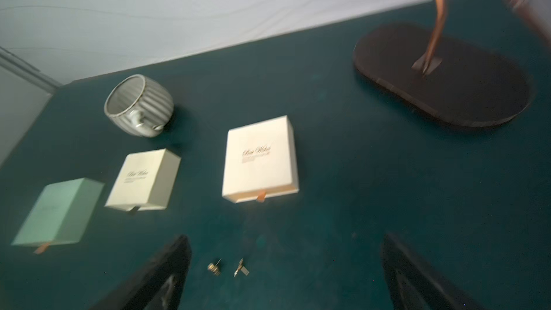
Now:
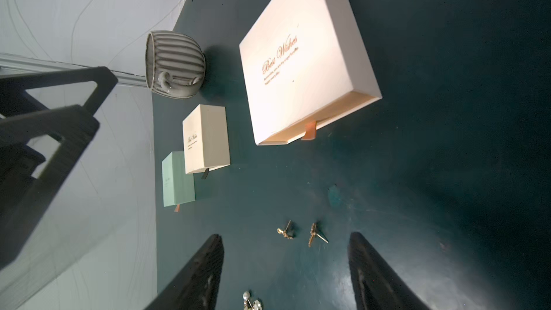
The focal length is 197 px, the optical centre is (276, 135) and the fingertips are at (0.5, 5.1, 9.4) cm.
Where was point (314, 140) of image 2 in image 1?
[261, 203]
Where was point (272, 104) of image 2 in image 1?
[242, 175]
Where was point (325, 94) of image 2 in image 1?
[276, 180]
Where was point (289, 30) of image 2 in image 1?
[267, 142]
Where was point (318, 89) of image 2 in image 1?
[273, 176]
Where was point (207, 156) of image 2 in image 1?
[152, 194]
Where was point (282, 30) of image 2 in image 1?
[263, 140]
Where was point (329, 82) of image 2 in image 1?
[280, 175]
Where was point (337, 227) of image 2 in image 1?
[257, 263]
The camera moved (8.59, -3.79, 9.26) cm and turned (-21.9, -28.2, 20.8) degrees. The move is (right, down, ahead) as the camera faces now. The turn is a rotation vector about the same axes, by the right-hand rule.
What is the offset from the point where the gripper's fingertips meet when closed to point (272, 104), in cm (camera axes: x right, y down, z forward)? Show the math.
In image 1: (242, 175)
Lens distortion: small
With the camera's turn undone = (242, 175) rotated by (21.9, 28.2, -20.8) degrees = (344, 90)
Shift in x = 344 - 272 = 72 px
Pixels from centre = 344 - 276 = 68 px
Depth = (focal length * move right - pixels from centre * move ahead) / shift = (197 * 8.59 - 68 * 9.26) / 72 = (1692.23 - 629.68) / 72 = 1062.55 / 72 = 14.8 cm
Right of the camera ~ -0.4 cm
Down from the camera ~ -2.1 cm
From the fingertips = (right, down, depth) - fingertips = (-0.4, -2.1, 14.8) - (0.5, 5.1, 9.4) = (-0.9, -7.2, 5.4) cm
Would closing now pinch that exact spot? no
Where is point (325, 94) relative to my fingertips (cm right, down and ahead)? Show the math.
In image 1: (276, 180)
Lens distortion: small
With the camera's turn undone = (276, 180) rotated by (21.9, 28.2, -20.8) degrees = (384, 82)
Shift in x = 384 - 325 = 59 px
Pixels from centre = 384 - 276 = 108 px
Depth = (focal length * move right - pixels from centre * move ahead) / shift = (197 * 8.59 - 108 * 9.26) / 59 = (1692.23 - 1000.08) / 59 = 692.15 / 59 = 11.7 cm
Right of the camera = (x - centre x) * depth / focal length = (325 - 276) * 11.7 / 197 = 2.9 cm
Down from the camera = (y - centre y) * depth / focal length = (94 - 135) * 11.7 / 197 = -2.4 cm
From the fingertips = (right, down, depth) - fingertips = (2.9, -2.4, 11.7) - (0.5, 5.1, 9.4) = (2.4, -7.5, 2.3) cm
Would closing now pinch that exact spot? no
